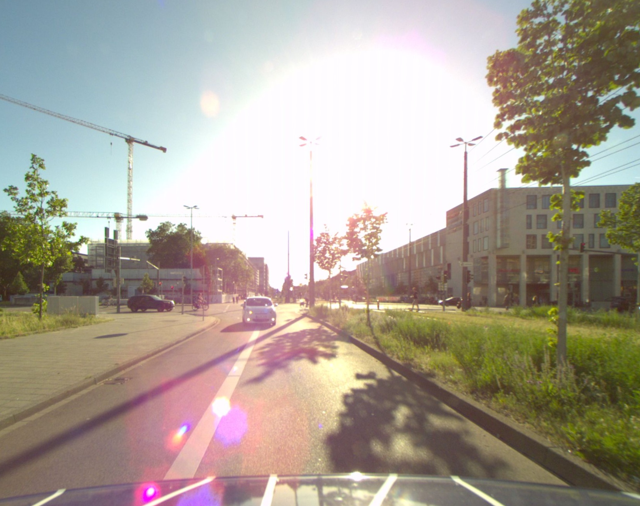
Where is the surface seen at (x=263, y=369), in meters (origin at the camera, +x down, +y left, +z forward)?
(2.64, 1.32, 7.67)

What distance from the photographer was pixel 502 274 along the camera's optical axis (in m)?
71.5

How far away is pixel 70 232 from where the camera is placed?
13.8 meters

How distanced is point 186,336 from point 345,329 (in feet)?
20.5

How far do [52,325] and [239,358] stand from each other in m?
9.67

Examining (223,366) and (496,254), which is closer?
(223,366)

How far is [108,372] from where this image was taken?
262 inches

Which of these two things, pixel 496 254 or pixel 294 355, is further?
pixel 496 254

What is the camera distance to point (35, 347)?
9114mm

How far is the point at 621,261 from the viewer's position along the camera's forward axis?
69.1 m

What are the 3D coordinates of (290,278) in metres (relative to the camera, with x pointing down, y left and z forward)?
(5.31, 6.44, 71.44)

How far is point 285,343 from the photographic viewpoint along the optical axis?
1161cm

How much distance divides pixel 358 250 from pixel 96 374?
10.8m

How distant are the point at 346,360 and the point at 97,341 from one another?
833cm

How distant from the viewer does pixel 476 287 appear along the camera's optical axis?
241ft

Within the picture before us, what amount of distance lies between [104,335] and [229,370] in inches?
308

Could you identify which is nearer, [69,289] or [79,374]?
[79,374]

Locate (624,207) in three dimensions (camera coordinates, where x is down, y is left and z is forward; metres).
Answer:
(-1.70, -12.36, 16.86)

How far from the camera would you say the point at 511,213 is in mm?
69200

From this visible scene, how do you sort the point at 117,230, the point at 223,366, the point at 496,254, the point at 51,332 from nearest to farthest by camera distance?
the point at 223,366 < the point at 51,332 < the point at 117,230 < the point at 496,254

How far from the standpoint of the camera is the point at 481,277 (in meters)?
71.4

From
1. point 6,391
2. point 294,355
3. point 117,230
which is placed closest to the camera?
point 6,391

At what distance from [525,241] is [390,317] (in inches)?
2463
